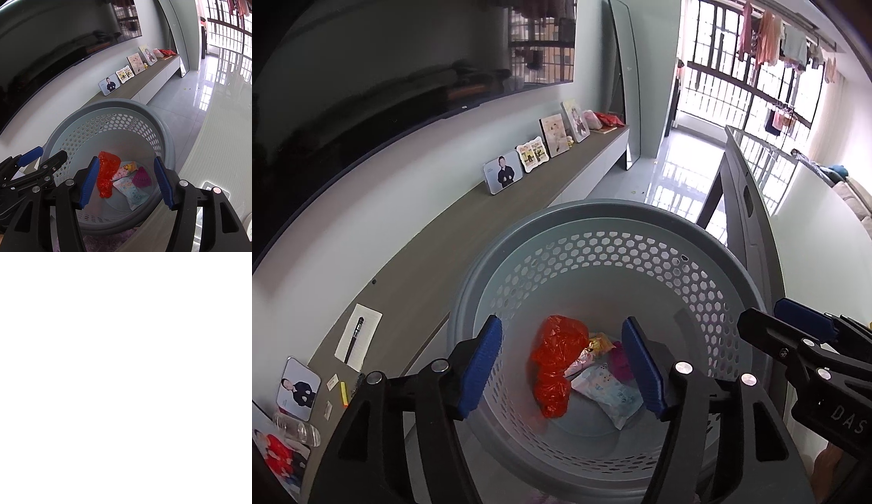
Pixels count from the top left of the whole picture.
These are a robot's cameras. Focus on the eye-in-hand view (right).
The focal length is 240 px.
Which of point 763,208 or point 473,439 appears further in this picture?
point 473,439

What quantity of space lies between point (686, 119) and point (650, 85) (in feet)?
5.54

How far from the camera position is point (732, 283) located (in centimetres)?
18.2

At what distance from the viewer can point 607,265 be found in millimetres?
288

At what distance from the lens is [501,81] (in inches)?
23.53

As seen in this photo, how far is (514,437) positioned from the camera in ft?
0.36

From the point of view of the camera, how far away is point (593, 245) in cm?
26.7

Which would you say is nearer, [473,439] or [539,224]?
[539,224]

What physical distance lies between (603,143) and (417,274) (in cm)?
110.0

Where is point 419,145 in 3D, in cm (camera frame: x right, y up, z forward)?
(-41.1, 33.0, 54.0)

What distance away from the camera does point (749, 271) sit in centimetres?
28.0

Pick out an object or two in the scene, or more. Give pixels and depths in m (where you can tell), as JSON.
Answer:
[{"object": "pen", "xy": [353, 339]}, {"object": "clear bottle", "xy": [295, 429]}, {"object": "grey perforated basket", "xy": [601, 216], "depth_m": 0.243}, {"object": "pale blue packet", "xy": [609, 399], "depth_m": 0.300}, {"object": "red plastic bag", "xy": [556, 365], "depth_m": 0.284}, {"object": "yellow-pink wrapper", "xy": [599, 343], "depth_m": 0.367}]

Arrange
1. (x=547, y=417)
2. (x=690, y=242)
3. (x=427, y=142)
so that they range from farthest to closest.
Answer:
(x=427, y=142) > (x=547, y=417) > (x=690, y=242)

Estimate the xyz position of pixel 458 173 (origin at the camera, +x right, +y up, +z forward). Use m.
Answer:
(-0.357, 0.295, 0.725)

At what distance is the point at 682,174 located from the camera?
185.5cm

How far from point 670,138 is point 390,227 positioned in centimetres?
303.7

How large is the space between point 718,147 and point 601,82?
7.404ft

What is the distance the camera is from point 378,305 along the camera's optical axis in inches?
19.07
